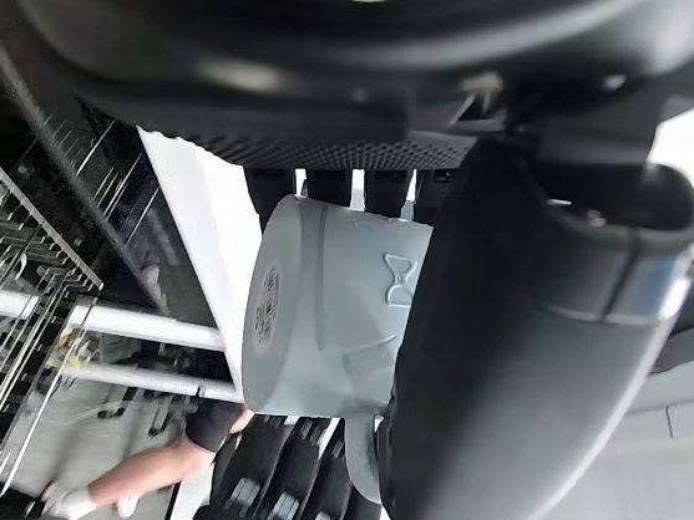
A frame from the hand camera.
Looking at this photo, what's the depth of the spot at (315,159)? In millimeters, please. Digits only.
Answer:
87
What is the distance between the camera and the spot at (42,125)? In millimeters, please. Digits only.
Answer:
302
Is the spot at (274,378) less than 140 millimeters from the camera?
Answer:
Yes.
How far is the spot at (304,112) away from the spot at (285,184)? In millimeters, please. Digits only.
Answer:
80
is the spot at (285,184) more distant from the lens than the spot at (304,112)
Answer:
Yes.
Looking at this photo, what's the depth of the spot at (15,432)? In millimeters, please. Digits only.
Answer:
512
